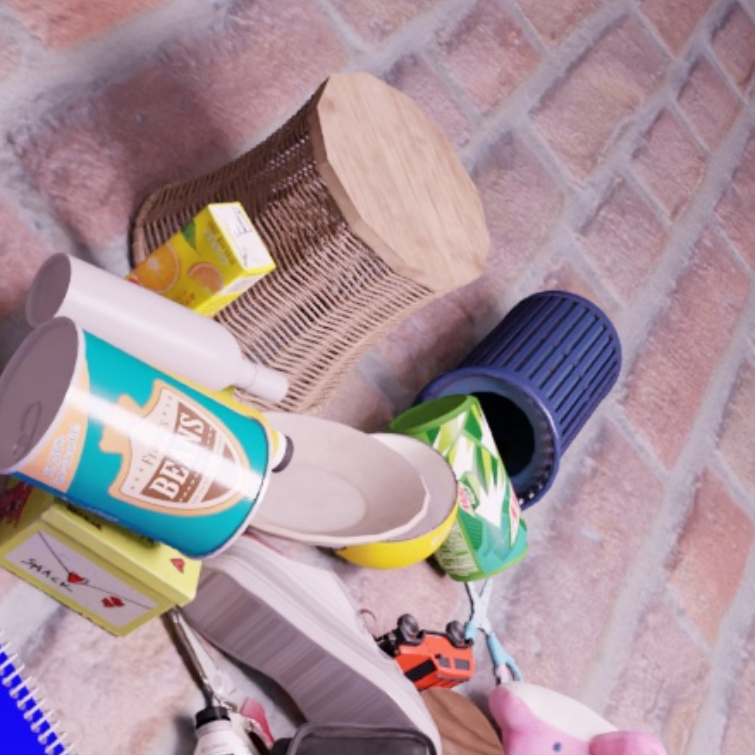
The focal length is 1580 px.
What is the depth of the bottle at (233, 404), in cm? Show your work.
Endpoints: (179, 378), (282, 471)
Real size: about 9.3 cm
Apparent size = sqrt((282 - 179)^2 + (471 - 378)^2) = 139 px
Distance = focal length * real size / apparent size = 1580 * 9.3 / 139 = 105.7 cm
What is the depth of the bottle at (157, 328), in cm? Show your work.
Endpoints: (30, 289), (290, 383)
Real size: about 18.7 cm
Apparent size = sqrt((290 - 30)^2 + (383 - 289)^2) = 276 px
Distance = focal length * real size / apparent size = 1580 * 18.7 / 276 = 107.1 cm
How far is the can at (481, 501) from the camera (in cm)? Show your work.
Endpoints: (430, 400), (492, 577)
Real size: about 15.9 cm
Apparent size = sqrt((492 - 430)^2 + (577 - 400)^2) = 188 px
Distance = focal length * real size / apparent size = 1580 * 15.9 / 188 = 133.6 cm
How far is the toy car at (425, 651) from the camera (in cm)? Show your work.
Endpoints: (377, 644), (473, 644)
Real size: about 7.6 cm
Apparent size = 473 - 377 = 96 px
Distance = focal length * real size / apparent size = 1580 * 7.6 / 96 = 125.1 cm
